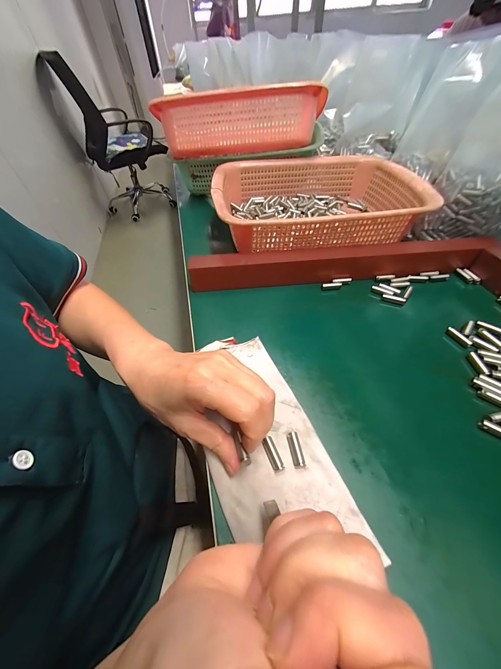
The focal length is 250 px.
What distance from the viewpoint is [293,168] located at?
0.432 meters

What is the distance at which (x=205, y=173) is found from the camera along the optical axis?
45.8cm

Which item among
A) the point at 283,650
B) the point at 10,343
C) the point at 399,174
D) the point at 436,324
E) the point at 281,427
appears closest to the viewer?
the point at 283,650

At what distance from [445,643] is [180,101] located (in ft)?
2.891

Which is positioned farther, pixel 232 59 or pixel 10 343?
pixel 232 59

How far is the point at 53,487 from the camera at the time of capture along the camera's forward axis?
0.489 ft

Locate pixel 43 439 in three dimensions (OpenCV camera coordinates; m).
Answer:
(-0.125, 0.063, 0.148)

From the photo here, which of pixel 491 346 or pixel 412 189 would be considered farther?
pixel 412 189

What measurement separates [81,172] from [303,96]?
2385mm

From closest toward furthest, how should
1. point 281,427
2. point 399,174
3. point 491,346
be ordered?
1. point 281,427
2. point 491,346
3. point 399,174

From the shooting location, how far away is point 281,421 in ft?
0.702

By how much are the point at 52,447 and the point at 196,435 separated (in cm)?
8.8

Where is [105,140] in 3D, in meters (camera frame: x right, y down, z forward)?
(-1.012, -1.349, 1.661)

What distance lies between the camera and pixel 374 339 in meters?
0.518

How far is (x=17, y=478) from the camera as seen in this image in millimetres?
127

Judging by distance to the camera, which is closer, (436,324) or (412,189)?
(412,189)

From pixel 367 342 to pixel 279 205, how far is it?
0.329 m

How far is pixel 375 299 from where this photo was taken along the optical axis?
0.322 m

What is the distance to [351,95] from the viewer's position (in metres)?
0.494

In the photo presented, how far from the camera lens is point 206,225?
1.679ft

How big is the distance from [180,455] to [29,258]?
0.289m

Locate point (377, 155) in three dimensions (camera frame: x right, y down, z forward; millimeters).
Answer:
(224, -316, 437)

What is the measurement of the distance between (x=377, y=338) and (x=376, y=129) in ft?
1.252
